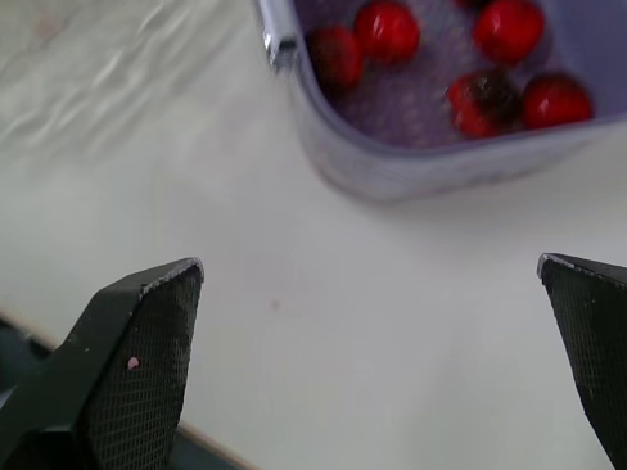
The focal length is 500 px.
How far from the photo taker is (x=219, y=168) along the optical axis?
243 mm

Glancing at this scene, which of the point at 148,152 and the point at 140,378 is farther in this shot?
the point at 148,152

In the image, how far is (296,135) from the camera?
0.808ft

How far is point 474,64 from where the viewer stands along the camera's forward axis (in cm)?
24.1

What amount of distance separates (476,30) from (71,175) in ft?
0.672

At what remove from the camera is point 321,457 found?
221mm

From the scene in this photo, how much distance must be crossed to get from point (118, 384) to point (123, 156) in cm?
20.0

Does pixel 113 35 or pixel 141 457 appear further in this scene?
pixel 113 35

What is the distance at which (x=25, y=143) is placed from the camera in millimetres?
243

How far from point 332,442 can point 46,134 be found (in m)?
0.196

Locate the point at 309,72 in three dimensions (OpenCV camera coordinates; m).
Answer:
(-0.001, -0.056, 0.172)

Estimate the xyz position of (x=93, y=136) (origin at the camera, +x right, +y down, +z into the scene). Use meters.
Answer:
(-0.106, -0.047, 0.244)

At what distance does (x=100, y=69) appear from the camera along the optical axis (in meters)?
0.250

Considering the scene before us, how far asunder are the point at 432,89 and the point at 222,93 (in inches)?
4.03

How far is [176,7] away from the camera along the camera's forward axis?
257mm

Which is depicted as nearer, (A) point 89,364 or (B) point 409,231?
(A) point 89,364

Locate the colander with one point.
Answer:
(341, 147)

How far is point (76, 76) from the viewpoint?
24.9cm
